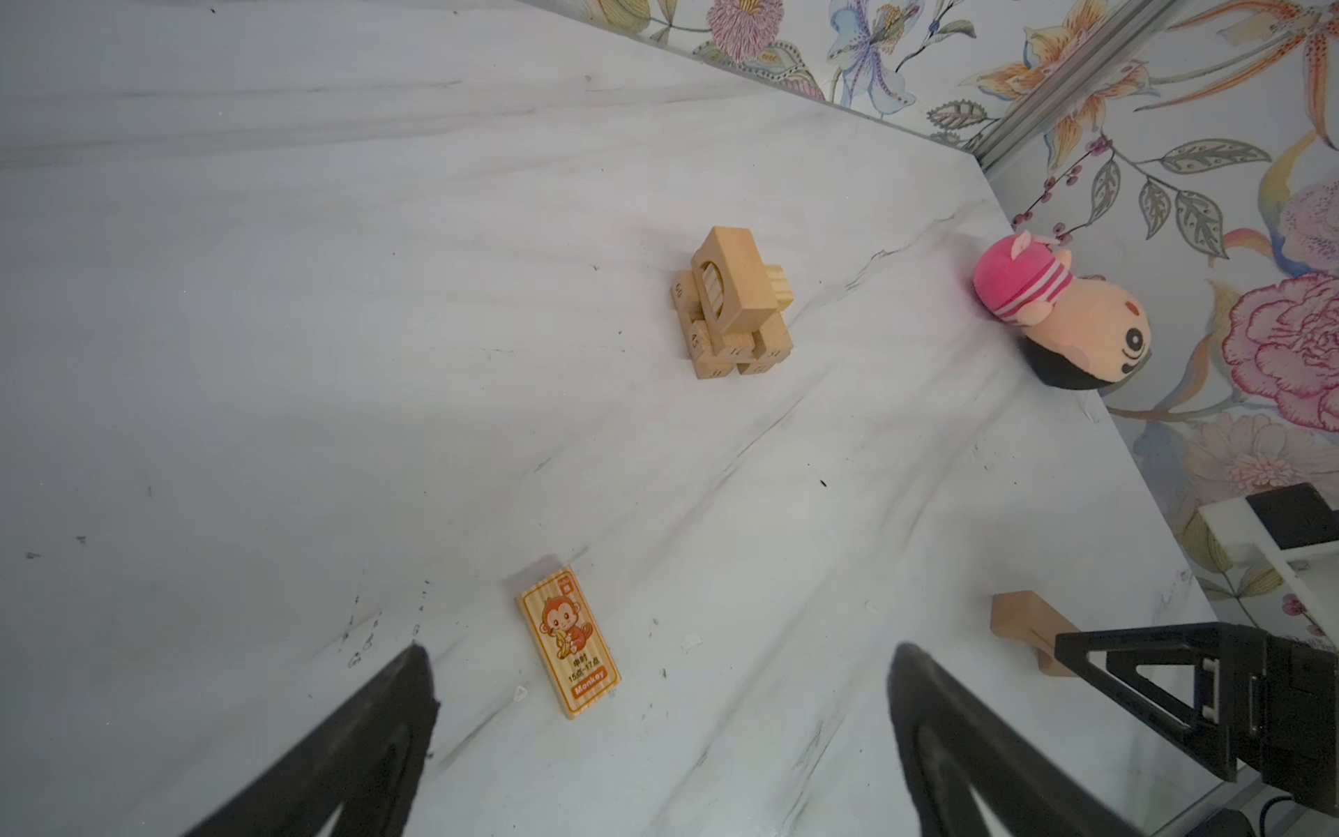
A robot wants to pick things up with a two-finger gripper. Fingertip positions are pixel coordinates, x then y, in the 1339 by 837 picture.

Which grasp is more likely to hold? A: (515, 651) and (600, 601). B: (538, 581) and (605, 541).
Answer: A

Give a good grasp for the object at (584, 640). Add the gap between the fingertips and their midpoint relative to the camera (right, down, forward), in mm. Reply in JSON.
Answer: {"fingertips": [[518, 671], [607, 610]], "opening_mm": 51, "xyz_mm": [-50, 112, 241]}

